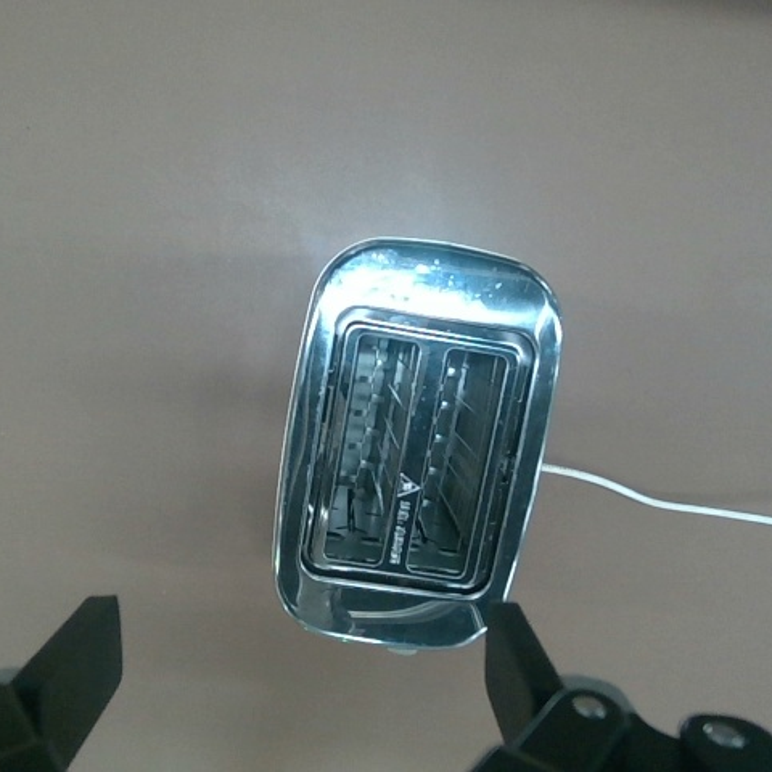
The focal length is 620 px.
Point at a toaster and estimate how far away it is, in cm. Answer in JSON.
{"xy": [418, 436], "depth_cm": 37.1}
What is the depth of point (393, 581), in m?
0.384
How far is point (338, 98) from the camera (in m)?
0.514
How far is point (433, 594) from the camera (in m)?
0.383
